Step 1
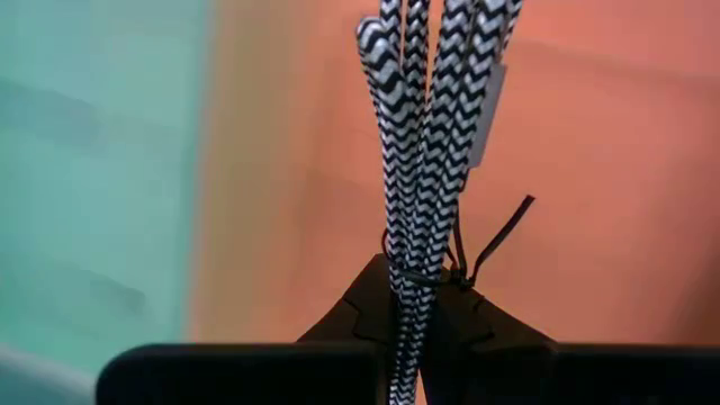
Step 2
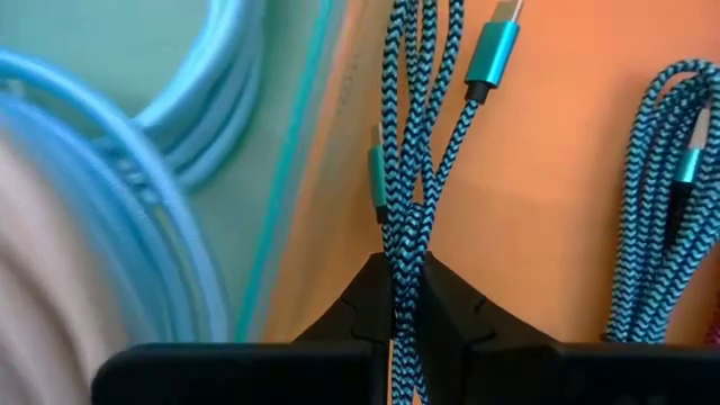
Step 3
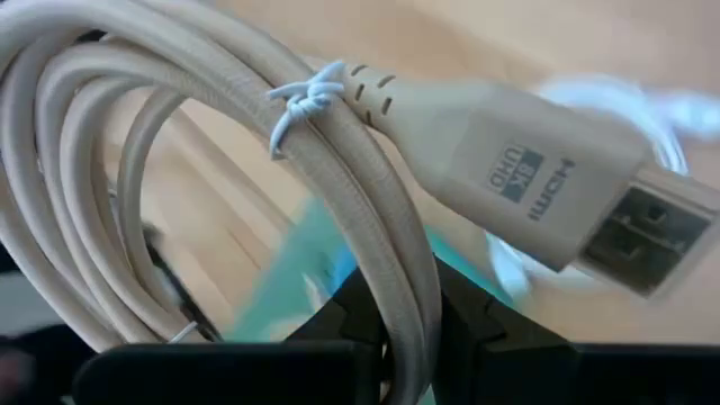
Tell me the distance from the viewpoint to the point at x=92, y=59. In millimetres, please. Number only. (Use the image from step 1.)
172

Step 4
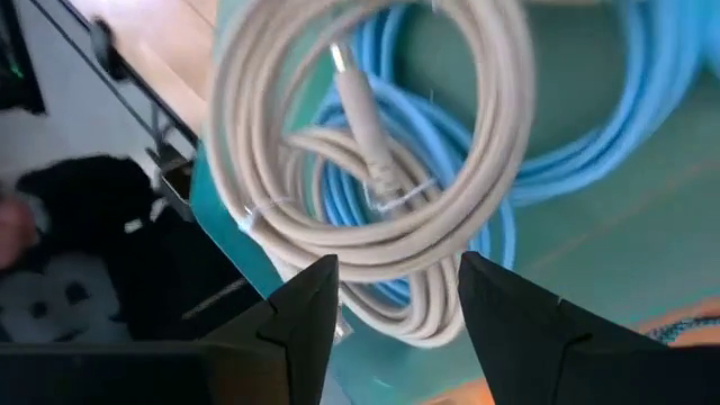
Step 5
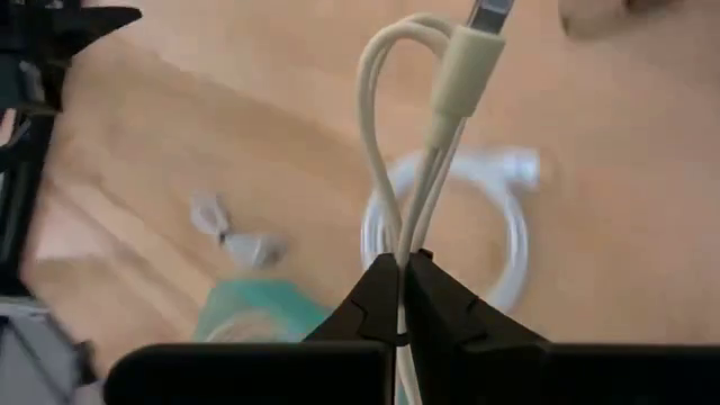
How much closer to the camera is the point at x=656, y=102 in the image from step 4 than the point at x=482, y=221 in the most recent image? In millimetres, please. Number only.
147

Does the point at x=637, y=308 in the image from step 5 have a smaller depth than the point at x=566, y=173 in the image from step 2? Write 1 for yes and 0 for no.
0

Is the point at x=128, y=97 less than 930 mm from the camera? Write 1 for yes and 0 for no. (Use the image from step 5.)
1

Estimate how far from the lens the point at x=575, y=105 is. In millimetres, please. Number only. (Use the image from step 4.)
146

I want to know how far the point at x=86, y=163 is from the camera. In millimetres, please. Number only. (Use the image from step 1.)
190

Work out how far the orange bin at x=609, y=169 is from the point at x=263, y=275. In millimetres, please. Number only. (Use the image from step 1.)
164

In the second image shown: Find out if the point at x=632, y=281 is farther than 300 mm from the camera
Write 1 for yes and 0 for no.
0

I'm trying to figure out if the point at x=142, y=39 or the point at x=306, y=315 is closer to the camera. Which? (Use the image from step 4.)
point at x=306, y=315

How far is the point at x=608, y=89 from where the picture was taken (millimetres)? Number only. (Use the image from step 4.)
137

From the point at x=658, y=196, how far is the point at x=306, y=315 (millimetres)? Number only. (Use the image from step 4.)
150

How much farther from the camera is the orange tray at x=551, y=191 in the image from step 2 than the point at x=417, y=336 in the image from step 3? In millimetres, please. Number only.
47

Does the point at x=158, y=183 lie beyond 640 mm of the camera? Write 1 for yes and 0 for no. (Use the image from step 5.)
0

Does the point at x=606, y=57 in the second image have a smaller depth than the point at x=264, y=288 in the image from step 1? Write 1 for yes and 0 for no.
1

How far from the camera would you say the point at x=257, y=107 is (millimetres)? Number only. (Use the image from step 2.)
119

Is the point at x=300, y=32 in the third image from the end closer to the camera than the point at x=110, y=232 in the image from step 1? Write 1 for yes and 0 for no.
0

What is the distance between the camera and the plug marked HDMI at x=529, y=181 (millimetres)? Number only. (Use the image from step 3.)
63

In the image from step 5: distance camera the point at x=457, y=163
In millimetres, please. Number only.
274

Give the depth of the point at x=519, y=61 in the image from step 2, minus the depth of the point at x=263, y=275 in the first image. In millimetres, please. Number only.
-73

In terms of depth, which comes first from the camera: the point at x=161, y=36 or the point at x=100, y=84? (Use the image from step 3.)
point at x=161, y=36

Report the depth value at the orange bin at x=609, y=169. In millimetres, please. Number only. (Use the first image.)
143

